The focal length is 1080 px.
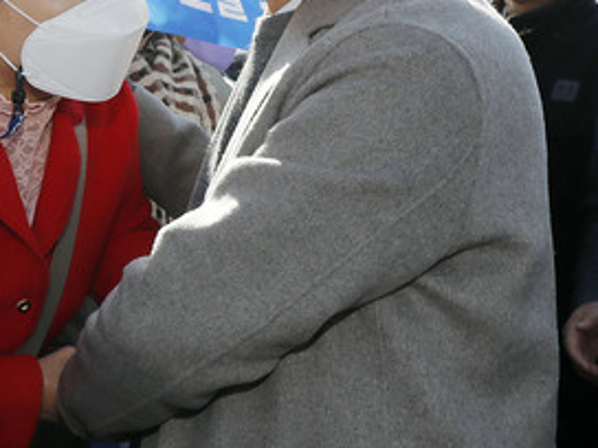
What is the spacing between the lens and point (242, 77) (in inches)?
79.7

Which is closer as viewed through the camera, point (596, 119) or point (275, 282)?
point (275, 282)

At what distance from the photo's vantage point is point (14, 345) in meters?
2.09

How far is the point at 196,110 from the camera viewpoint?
341 centimetres

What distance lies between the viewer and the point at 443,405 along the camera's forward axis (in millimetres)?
1600

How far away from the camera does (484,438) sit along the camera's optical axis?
1.64m

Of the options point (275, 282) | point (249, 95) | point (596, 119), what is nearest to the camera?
point (275, 282)

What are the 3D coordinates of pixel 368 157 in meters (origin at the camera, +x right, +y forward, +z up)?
(0.09, 1.53, 0.09)

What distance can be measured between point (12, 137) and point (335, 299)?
38.1 inches

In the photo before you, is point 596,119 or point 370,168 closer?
point 370,168

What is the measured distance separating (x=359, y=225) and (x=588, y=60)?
3068mm

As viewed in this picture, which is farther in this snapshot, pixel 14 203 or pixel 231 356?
pixel 14 203

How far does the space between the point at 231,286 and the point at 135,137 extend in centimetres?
92

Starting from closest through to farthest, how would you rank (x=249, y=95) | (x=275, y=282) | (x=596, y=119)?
(x=275, y=282) → (x=249, y=95) → (x=596, y=119)

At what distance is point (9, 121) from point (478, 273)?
103 cm

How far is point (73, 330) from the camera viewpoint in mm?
2280

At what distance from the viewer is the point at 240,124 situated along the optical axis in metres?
1.84

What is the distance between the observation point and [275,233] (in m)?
1.52

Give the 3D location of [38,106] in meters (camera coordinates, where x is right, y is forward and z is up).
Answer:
(-0.55, 2.24, 0.25)

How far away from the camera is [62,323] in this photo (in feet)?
7.27

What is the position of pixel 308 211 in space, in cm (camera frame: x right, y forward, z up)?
(1, 152, 2)

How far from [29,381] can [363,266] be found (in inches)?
25.9

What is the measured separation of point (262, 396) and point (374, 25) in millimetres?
580
